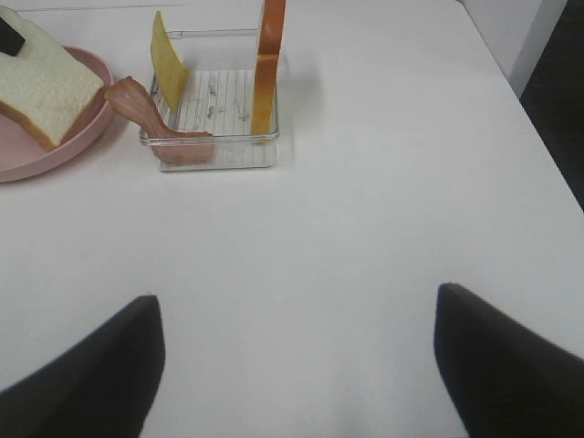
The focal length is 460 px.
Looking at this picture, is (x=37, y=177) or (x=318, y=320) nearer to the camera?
(x=318, y=320)

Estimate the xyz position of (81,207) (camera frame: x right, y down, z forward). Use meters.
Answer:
(-0.199, 0.005, 0.434)

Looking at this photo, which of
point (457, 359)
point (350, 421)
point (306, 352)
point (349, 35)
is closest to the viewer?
point (457, 359)

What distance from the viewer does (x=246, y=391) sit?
32.9 centimetres

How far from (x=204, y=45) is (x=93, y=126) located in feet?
0.556

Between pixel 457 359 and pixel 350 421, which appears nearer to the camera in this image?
pixel 457 359

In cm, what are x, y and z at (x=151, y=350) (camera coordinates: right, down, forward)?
(-3.4, 3.5, 10.9)

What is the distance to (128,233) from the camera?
41.5cm

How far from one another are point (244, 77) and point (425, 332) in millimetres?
365

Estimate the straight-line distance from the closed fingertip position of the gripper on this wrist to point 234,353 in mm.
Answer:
244

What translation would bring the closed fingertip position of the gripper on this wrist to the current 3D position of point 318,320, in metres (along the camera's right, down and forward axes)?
(0.020, 0.062, 0.241)

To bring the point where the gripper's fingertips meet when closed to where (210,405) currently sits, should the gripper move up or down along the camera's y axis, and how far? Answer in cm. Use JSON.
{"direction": "down", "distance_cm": 11.1}

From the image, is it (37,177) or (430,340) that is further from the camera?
(37,177)

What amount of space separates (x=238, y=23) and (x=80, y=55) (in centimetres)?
21.2

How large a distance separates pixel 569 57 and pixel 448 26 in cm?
134.6

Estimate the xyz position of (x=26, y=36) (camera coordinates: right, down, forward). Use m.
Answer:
(-0.277, -0.173, 0.479)

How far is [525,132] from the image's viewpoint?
0.496 m

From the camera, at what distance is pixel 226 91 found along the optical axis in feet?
1.779

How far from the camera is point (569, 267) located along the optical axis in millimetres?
392

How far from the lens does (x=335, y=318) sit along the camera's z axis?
363 millimetres

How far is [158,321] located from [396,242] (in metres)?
0.317

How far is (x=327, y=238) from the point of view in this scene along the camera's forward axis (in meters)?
0.410

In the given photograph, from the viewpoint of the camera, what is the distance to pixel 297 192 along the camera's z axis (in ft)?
1.461

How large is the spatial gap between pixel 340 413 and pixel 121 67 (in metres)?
0.472

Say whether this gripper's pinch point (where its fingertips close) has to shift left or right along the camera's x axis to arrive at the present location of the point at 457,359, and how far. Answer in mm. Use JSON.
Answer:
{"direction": "right", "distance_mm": 38}

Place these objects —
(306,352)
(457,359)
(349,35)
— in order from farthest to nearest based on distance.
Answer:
(349,35)
(306,352)
(457,359)

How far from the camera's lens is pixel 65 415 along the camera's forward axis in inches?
2.80
